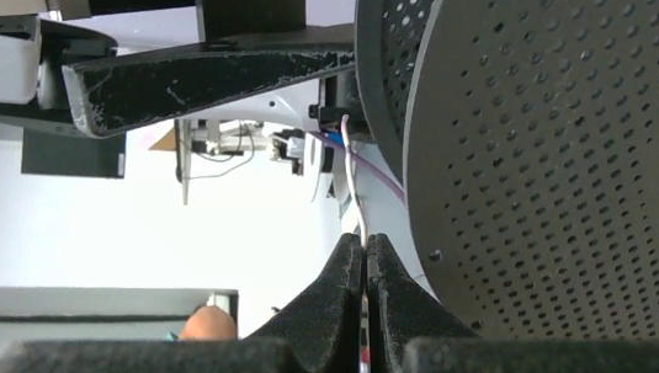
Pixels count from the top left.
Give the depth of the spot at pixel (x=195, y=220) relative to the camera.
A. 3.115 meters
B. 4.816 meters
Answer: A
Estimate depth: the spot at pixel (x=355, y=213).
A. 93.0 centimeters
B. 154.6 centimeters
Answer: A
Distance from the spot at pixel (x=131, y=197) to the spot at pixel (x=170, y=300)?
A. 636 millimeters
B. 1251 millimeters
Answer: A
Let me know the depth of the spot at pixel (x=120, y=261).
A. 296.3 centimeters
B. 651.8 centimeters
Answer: A
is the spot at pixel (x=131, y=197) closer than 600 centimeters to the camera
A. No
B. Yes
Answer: B
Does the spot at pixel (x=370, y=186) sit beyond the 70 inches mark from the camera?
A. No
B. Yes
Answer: A
